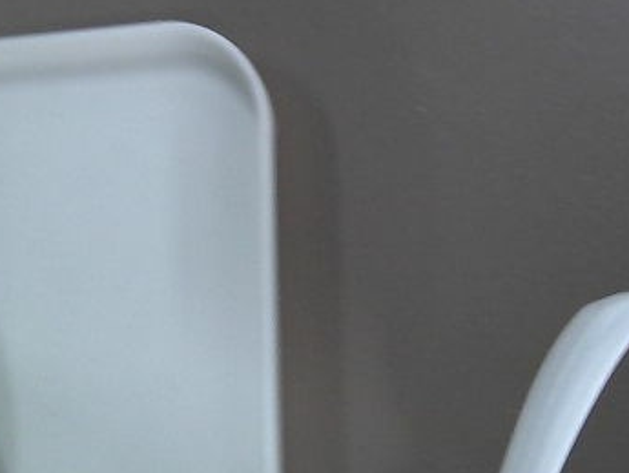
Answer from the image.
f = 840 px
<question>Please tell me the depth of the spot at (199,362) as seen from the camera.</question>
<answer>about 26.9 centimeters</answer>
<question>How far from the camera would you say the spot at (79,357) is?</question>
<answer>about 28.3 centimeters</answer>
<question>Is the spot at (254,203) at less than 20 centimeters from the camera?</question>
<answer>no</answer>
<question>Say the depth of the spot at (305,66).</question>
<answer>about 26.8 centimeters</answer>
